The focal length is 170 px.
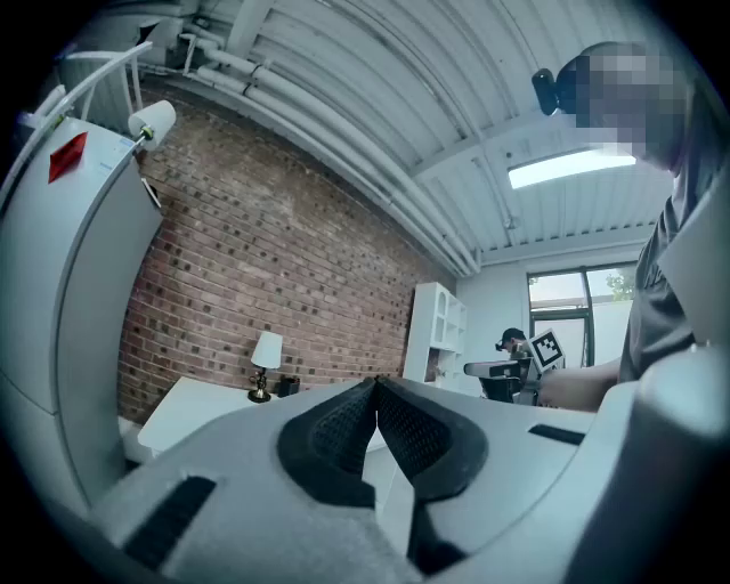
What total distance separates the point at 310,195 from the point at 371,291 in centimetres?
94.1

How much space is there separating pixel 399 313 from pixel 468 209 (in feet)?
5.00

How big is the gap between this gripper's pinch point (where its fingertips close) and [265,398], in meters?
1.02

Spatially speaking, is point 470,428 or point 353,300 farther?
point 353,300

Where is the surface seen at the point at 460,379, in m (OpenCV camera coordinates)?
(1.211, 1.148, 1.988)

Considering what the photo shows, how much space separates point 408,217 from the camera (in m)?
1.74

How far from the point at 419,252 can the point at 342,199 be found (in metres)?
1.15

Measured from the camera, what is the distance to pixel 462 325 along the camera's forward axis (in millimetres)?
2095

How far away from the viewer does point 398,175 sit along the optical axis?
1.25 metres

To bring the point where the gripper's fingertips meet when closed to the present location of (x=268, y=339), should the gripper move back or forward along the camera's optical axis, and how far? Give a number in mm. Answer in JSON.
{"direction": "forward", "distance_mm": 721}

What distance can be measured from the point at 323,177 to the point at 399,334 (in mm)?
1643

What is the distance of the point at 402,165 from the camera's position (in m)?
1.50

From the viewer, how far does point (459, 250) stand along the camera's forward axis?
7.117 ft

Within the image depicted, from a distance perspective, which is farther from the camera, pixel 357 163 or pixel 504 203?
pixel 504 203

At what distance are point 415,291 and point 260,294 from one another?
1.50 meters

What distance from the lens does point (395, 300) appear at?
1.72 m

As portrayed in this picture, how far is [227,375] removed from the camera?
2.538ft

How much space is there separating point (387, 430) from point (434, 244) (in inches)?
88.17

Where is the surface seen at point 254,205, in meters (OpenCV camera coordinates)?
(-0.738, -0.566, 0.937)

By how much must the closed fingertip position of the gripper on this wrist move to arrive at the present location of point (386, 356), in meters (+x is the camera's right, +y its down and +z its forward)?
(0.160, 0.555, 1.471)

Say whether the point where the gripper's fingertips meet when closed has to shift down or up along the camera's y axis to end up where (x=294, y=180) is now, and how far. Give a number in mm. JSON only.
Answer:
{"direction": "up", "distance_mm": 905}

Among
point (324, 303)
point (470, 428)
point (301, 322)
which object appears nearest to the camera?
point (470, 428)

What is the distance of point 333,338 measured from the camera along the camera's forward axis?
1254 mm

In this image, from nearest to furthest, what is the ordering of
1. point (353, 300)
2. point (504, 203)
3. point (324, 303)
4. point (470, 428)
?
point (470, 428) → point (324, 303) → point (353, 300) → point (504, 203)

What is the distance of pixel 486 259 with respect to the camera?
94.66 inches

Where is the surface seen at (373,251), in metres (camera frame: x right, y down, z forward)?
(0.048, -0.386, 1.591)

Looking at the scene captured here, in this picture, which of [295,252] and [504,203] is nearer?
[295,252]
